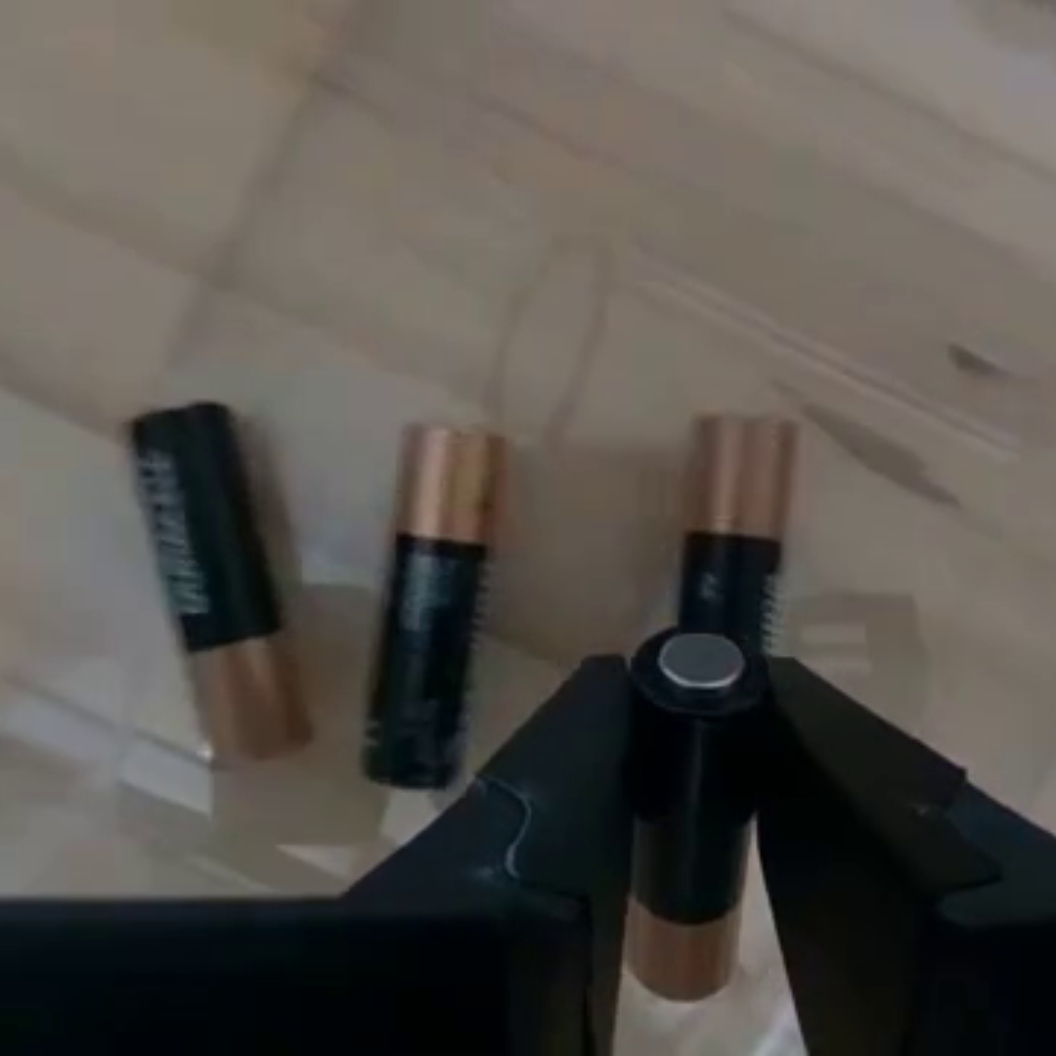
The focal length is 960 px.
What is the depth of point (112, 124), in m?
0.139
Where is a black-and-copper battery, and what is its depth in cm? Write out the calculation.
Location: (412, 734)
Edge pixels: (406, 788), (457, 430)
Span in the image = √((457 − 406)² + (788 − 430)²) = 362 px
Actual span ≈ 4.8 cm
Distance = focal length × actual span / span in the image = 960 × 4.8 / 362 = 12.7 cm
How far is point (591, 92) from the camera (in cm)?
14.1
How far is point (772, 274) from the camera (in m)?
0.142
